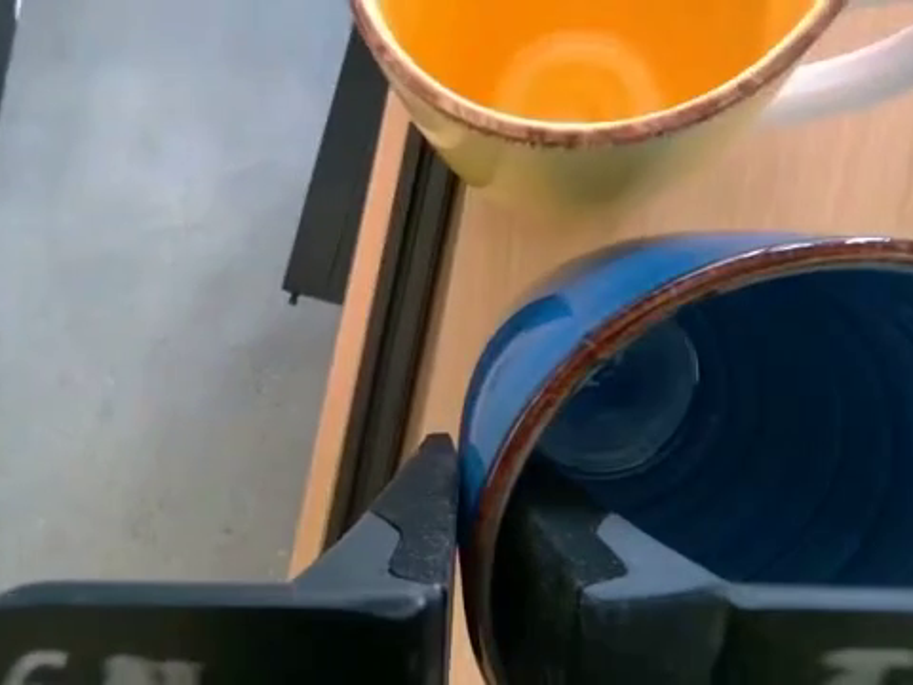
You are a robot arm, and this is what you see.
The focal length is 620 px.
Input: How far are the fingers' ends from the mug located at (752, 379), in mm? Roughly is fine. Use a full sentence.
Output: The distance from the fingertips to the mug located at (752, 379) is 63 millimeters.
